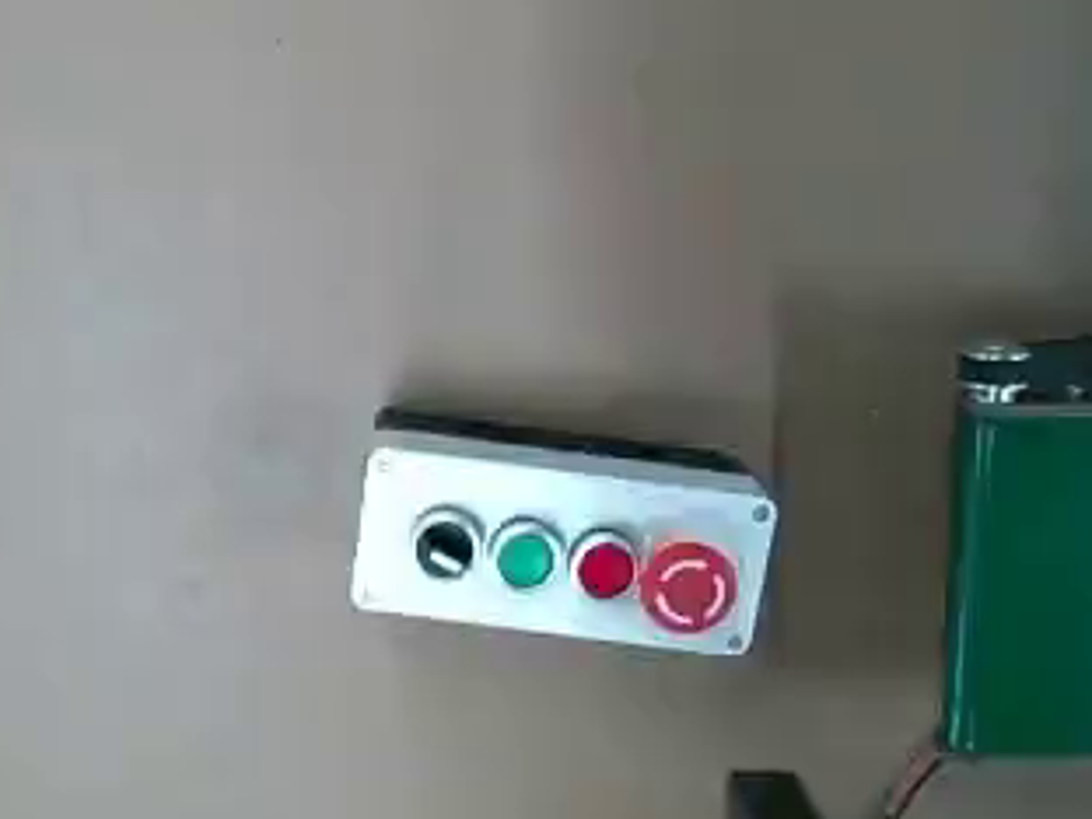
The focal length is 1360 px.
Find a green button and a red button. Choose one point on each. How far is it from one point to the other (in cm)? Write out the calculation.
Green button: pixel (523, 558), depth ≈ 55.5 cm
Red button: pixel (687, 593), depth ≈ 54.5 cm
Difference across the image ≈ 6.6 cm
Depth difference = 55.5 - 54.5 = 1.0 cm
Total distance = sqrt(difference across the image^2 + depth difference^2) = sqrt(6.6^2 + 1.0^2) = 6.7 cm
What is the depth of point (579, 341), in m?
0.615
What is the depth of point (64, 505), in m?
0.632
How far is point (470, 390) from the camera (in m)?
0.620
